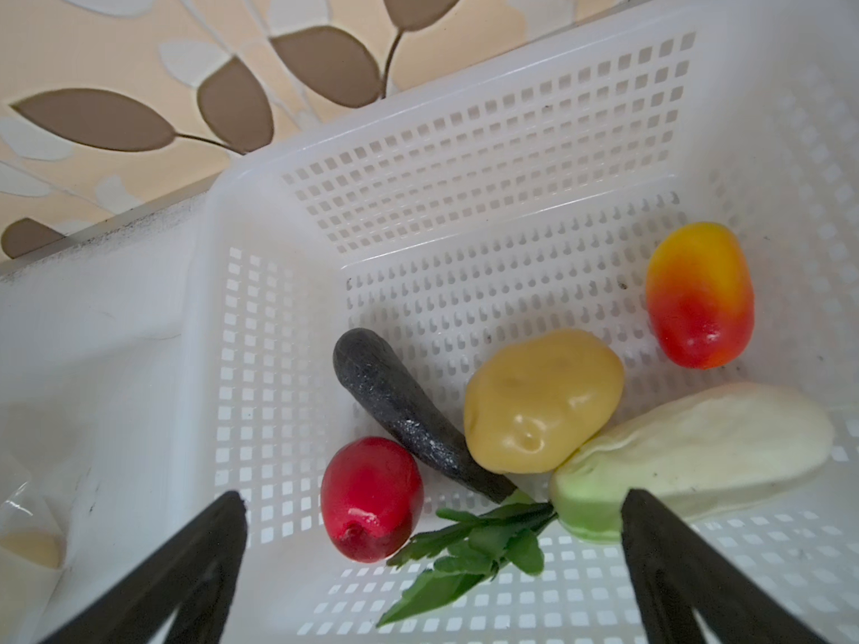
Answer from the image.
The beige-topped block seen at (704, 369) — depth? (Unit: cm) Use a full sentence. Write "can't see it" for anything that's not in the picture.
can't see it
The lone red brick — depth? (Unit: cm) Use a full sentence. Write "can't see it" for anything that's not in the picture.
can't see it
Please tell me how long the red-yellow fruit is. (Unit: cm) Use a full sentence. Write "can't see it" for anything that's not in the picture.
Based on the photo, the length of the red-yellow fruit is estimated at 7.4 centimetres.
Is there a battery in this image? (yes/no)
No.
Find a white basket. Give the pixel, then the depth in cm. Write "can't see it" for anything that's not in the picture.
(495, 145), 24.1 centimetres
Point to an eggplant, then give the depth in cm. Write "can't see it" for anything that's not in the picture.
(402, 407), 23.3 centimetres
